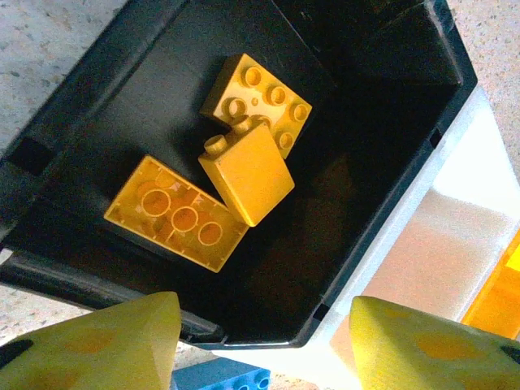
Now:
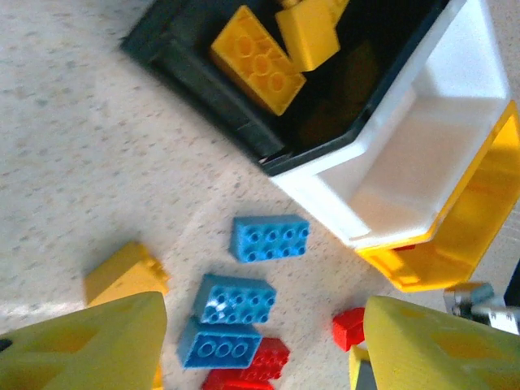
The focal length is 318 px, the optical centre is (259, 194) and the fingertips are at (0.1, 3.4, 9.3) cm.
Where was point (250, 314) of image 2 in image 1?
out of view
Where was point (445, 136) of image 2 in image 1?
[451, 252]
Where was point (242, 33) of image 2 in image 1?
[150, 188]
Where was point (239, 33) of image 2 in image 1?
[144, 190]
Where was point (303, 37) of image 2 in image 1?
[235, 195]
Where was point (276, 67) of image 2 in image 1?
[208, 216]
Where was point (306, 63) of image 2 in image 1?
[245, 218]
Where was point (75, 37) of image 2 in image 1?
out of view
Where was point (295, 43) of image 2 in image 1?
[227, 195]
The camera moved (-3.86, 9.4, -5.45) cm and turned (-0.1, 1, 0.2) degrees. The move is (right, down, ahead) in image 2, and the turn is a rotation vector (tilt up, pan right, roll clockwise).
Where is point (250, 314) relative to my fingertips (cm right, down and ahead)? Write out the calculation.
Same point in image 1: out of view, so can't triangulate
Depth by eye ≈ 25.6 cm
Right of the camera ≈ -0.8 cm
Down from the camera ≈ 9.8 cm
Offset = (right, down, depth) − fingertips = (-0.8, 9.8, 25.6) − (0.1, 3.4, 9.3) = (-0.9, 6.4, 16.3) cm
Would closing now pinch that exact spot? no
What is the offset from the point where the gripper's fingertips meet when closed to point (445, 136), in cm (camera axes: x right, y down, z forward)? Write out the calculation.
Same point in image 1: (451, 252)
Lens distortion: small
Without the rotation = (451, 252) rotated by (0.1, -1, -0.2) degrees = (444, 250)
Shift in y = 250 − 136 = 114 px
Pixels from centre = 250 − 194 = 56 px
Depth = (focal length × move down − pixels from centre × move ahead) ÷ shift = (318 × 9.4 − 56 × (-5.45)) ÷ 114 = (2989.2 − (-305.2)) ÷ 114 = 3294.4 ÷ 114 = 28.9 cm
Right of the camera ≈ 17.1 cm
Down from the camera ≈ -5.3 cm
Offset = (right, down, depth) − fingertips = (17.1, -5.3, 28.9) − (0.1, 3.4, 9.3) = (17.0, -8.7, 19.6) cm
Would closing now pinch that exact spot? no
